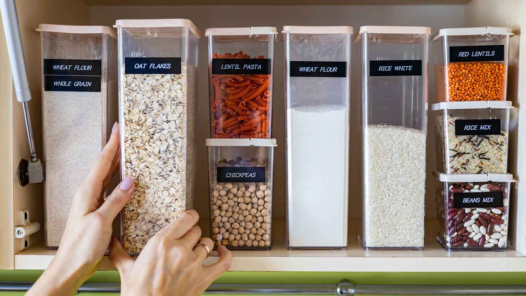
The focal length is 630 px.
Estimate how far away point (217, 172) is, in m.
0.877
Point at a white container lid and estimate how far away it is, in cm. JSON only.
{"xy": [158, 24], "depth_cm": 83.7}
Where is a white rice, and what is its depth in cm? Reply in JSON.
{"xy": [394, 186], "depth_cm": 86.7}
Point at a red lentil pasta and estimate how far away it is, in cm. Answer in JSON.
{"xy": [241, 103], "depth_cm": 86.2}
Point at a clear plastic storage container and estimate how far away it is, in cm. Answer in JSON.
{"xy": [157, 122], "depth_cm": 82.6}
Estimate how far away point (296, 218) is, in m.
0.883
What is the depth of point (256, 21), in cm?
107.0
